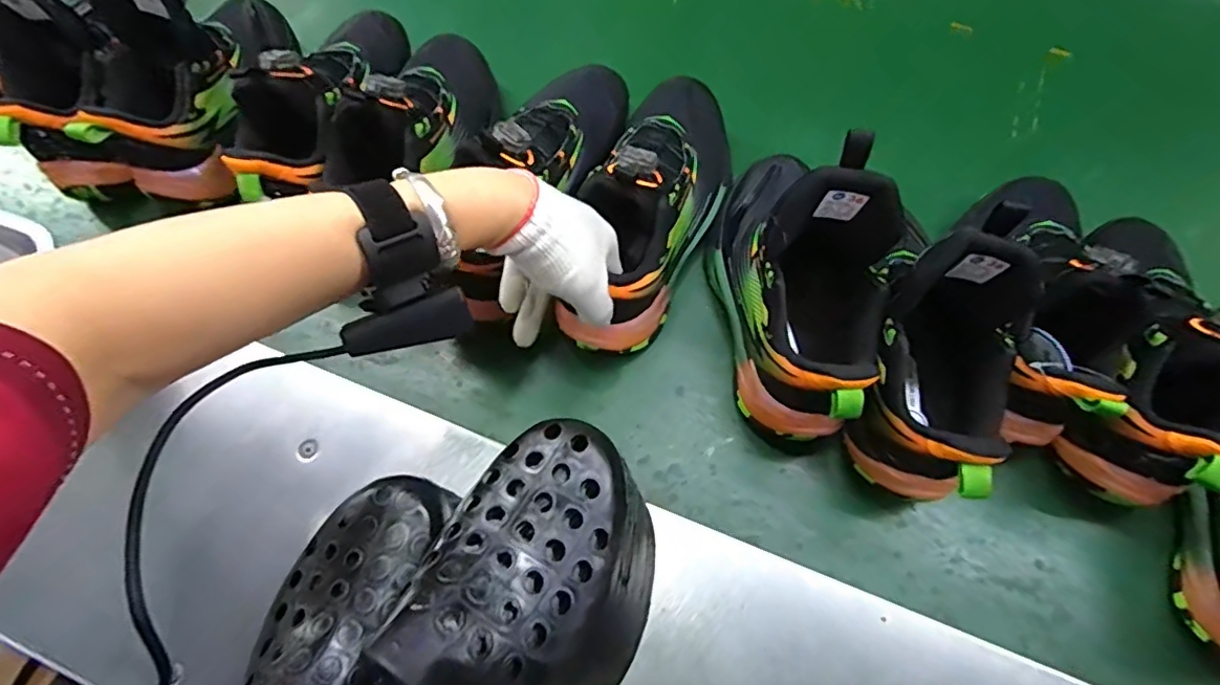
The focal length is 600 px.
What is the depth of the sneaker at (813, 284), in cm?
43.6
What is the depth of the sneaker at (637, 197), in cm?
47.3
